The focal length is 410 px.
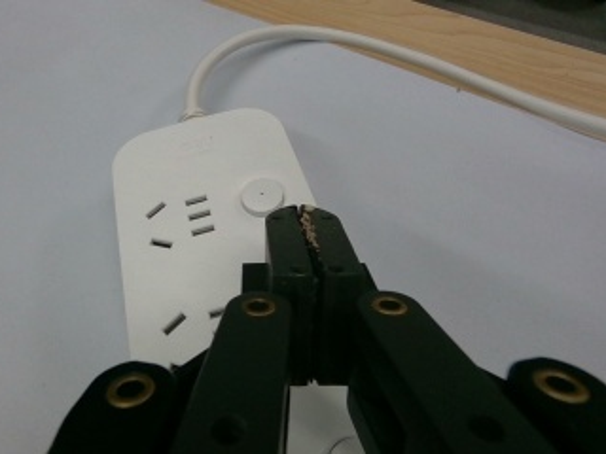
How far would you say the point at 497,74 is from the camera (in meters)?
0.248

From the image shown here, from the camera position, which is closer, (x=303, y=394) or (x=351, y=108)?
(x=303, y=394)

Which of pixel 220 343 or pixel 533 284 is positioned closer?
pixel 220 343

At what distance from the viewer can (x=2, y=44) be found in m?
0.244

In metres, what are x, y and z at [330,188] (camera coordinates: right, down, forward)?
(0.011, -0.017, 0.180)

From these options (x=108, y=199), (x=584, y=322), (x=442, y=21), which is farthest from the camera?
(x=442, y=21)

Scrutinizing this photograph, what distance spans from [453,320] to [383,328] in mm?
94

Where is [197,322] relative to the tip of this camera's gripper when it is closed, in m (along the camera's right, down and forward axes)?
(-0.029, 0.021, 0.003)

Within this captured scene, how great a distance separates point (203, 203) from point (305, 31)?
5.64 inches

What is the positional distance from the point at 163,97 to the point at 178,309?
139mm

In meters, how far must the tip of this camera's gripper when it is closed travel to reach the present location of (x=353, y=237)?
0.058

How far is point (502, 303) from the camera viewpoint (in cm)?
15.2

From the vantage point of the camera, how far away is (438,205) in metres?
0.175

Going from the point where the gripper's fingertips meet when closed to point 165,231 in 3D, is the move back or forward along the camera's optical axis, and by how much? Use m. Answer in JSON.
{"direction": "forward", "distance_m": 0.019}

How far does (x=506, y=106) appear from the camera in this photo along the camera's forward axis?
205 mm

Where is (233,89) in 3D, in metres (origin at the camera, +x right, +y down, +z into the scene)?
(-0.037, -0.073, 0.216)

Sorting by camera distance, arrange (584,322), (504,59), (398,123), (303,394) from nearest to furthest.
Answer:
(303,394), (584,322), (398,123), (504,59)

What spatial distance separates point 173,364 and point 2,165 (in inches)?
6.04

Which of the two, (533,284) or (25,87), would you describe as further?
(25,87)

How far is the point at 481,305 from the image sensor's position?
0.151 meters

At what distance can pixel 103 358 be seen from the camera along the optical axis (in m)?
0.140

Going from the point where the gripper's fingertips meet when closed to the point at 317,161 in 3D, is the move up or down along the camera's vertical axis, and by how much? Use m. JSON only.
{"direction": "up", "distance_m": 0.036}

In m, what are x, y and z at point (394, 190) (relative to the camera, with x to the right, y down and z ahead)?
(0.039, -0.016, 0.179)

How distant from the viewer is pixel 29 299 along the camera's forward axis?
0.497 feet

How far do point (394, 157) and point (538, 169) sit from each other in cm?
6.0

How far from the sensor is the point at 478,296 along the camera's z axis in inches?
6.04

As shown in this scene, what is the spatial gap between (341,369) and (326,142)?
134 millimetres
